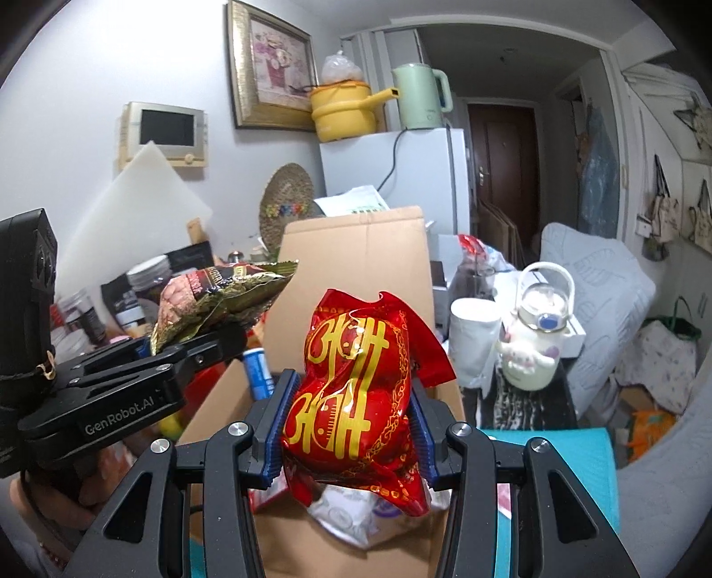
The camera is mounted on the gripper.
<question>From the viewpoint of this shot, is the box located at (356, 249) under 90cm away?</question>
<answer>Yes</answer>
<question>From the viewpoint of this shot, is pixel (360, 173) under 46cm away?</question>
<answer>No</answer>
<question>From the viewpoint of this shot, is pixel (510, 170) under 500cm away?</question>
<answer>Yes</answer>
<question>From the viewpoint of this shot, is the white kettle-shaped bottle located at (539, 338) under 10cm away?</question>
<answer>No</answer>
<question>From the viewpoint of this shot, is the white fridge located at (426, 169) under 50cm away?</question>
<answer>No</answer>
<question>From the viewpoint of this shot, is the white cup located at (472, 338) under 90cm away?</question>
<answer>Yes</answer>
